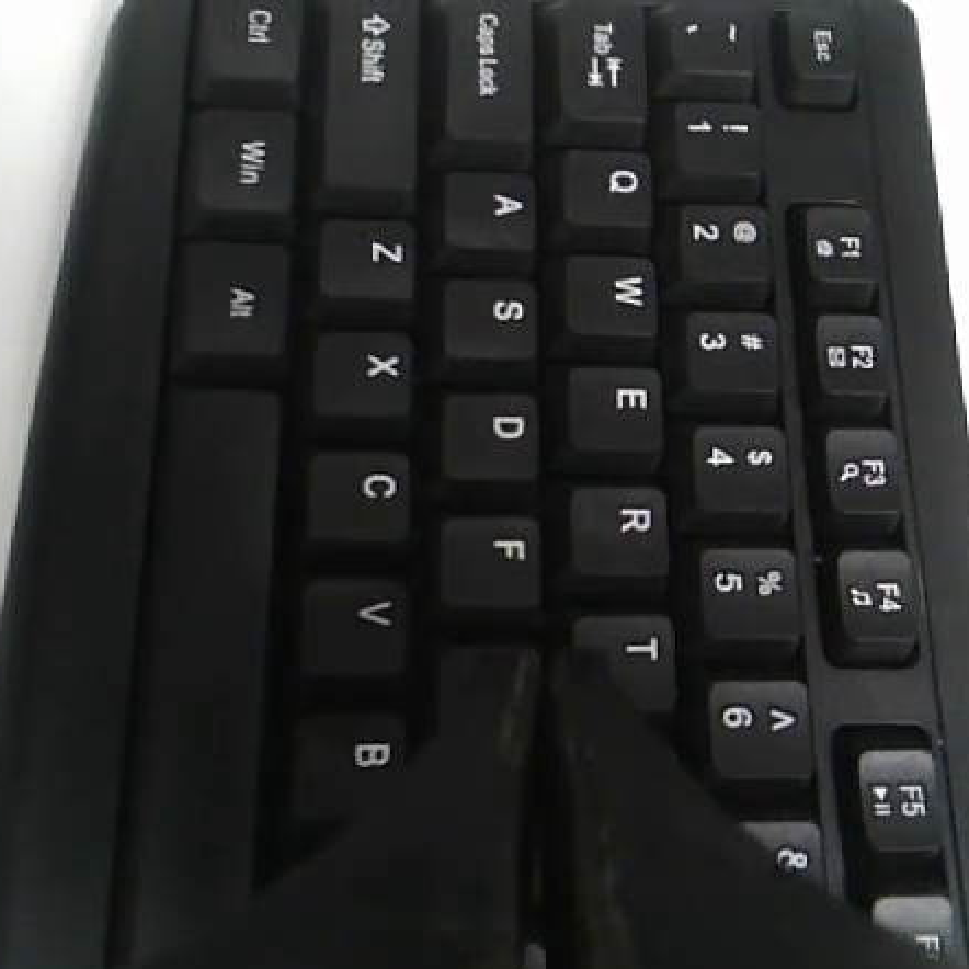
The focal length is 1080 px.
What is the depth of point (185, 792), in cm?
14.5
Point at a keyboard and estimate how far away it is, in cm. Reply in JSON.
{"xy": [492, 327], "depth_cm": 16.7}
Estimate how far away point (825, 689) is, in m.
0.16
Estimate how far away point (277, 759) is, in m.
0.15
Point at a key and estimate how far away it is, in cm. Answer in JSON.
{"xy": [237, 180], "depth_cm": 17.1}
